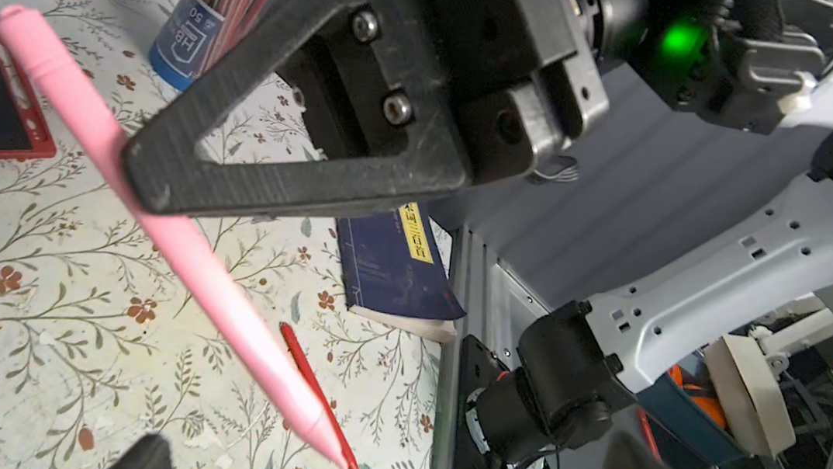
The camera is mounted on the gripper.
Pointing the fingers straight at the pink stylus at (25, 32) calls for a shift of 6.9 cm left and 6.4 cm up.
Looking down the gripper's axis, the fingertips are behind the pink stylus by 3.8 cm.
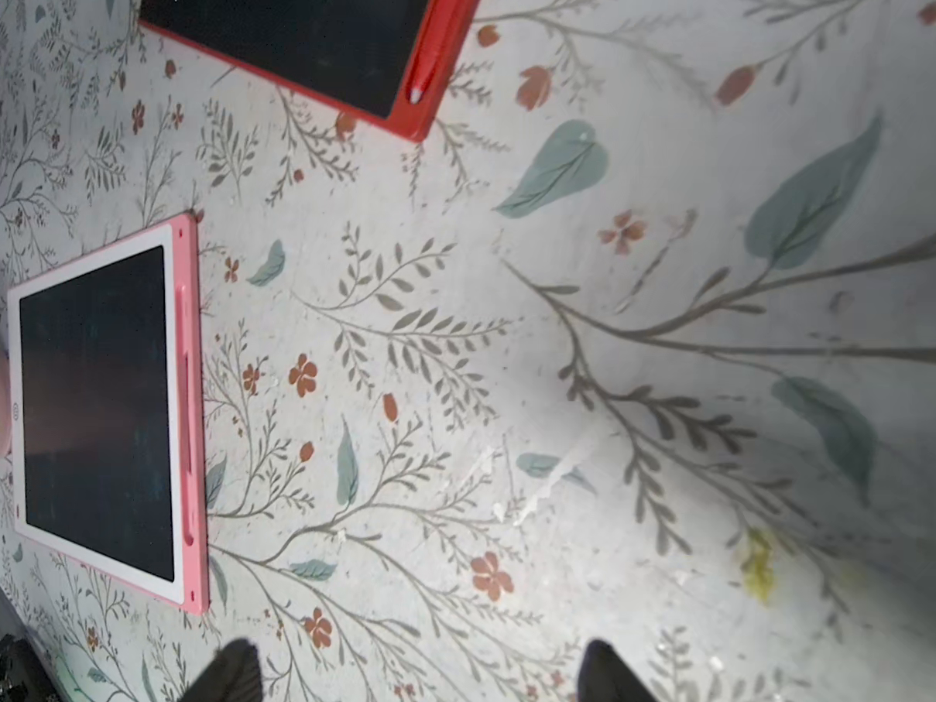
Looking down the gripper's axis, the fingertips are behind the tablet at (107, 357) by 22.3 cm.
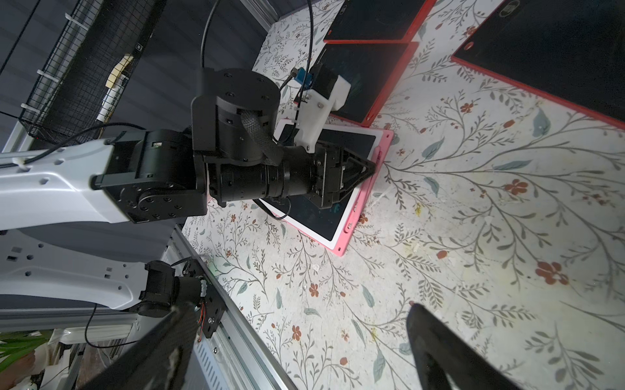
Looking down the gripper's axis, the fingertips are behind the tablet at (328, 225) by 21.9 cm.
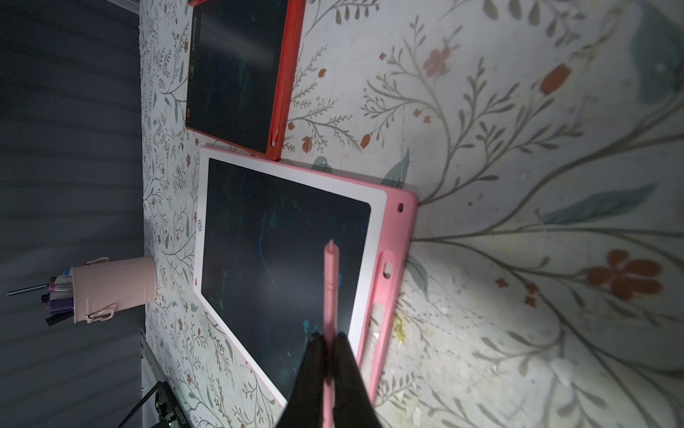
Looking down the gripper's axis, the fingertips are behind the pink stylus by 1.0 cm.
